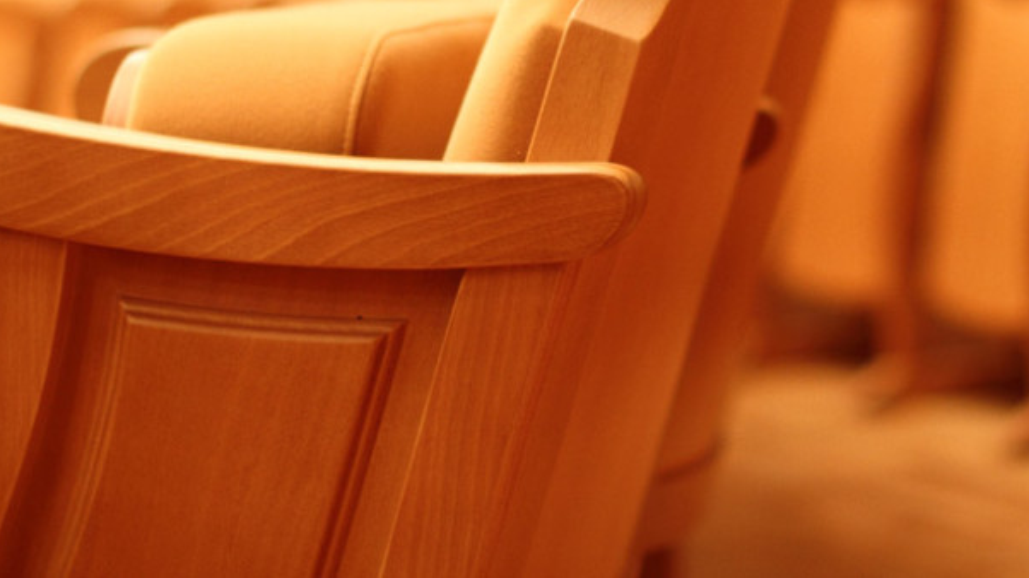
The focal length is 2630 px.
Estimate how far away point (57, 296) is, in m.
1.453
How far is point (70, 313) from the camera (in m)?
1.467
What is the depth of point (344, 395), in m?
1.461
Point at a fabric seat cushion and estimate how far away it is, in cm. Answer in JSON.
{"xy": [318, 74], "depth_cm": 149.6}
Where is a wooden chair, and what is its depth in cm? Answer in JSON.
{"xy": [793, 86], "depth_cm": 183.3}
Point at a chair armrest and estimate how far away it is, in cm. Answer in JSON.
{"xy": [152, 187], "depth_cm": 143.9}
